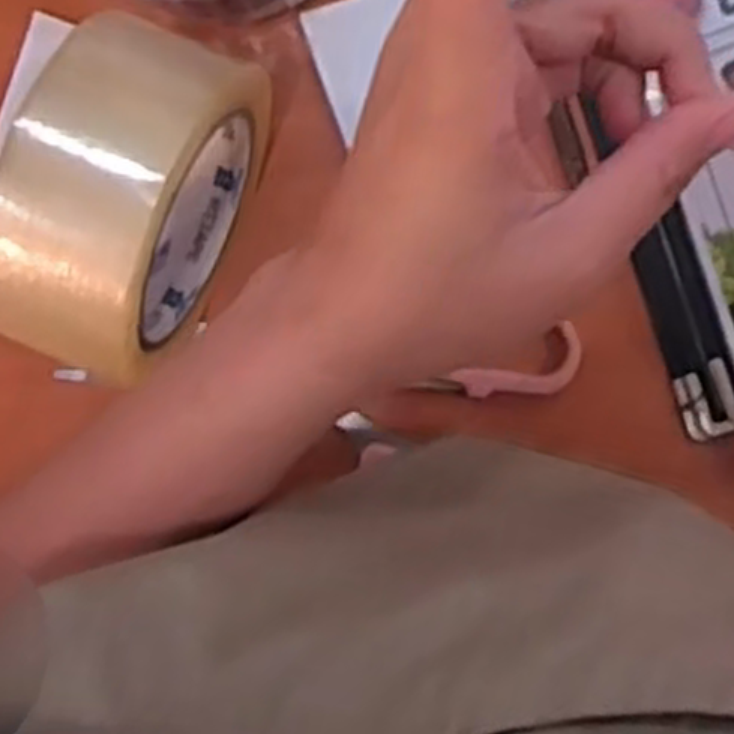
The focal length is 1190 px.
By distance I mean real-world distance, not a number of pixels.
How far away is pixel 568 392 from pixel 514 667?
6.95 inches

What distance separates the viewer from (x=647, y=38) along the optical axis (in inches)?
10.60

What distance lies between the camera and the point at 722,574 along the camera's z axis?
12.34 inches

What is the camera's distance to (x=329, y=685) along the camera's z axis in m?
0.253

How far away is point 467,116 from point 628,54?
5.9 cm

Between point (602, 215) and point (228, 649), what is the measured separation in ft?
0.412

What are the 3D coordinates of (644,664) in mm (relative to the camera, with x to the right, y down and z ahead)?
(60, 64, 256)

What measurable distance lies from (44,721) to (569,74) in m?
0.188

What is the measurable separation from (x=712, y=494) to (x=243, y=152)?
0.201 meters

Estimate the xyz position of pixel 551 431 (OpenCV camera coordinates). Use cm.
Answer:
(6.5, 2.3, 42.1)

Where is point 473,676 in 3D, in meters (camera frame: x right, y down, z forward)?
(0.023, 0.067, 0.256)

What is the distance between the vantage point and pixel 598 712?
250 millimetres

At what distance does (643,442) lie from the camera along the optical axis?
16.55 inches

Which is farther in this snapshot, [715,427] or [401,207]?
[715,427]

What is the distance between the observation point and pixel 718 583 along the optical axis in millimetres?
306

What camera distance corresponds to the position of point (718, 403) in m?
0.414

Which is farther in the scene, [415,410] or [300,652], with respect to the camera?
[415,410]

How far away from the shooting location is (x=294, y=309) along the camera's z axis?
0.275 meters

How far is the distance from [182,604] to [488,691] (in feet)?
0.250

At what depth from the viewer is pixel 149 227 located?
0.332 meters

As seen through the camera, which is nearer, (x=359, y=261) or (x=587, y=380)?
(x=359, y=261)
